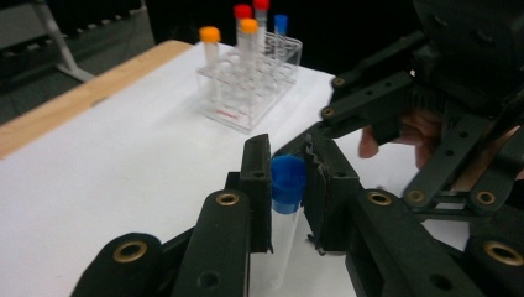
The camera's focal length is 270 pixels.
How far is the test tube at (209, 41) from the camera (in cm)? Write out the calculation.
Actual span ≈ 4.6 cm
Edge pixels: (209, 26), (209, 66)
Apparent span = 66 - 26 = 40 px
Distance from the camera = focal length · actual span / apparent span = 270 · 4.6 / 40 = 31.1 cm
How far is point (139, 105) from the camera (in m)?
0.403
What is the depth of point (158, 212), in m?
0.276
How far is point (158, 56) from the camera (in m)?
0.552
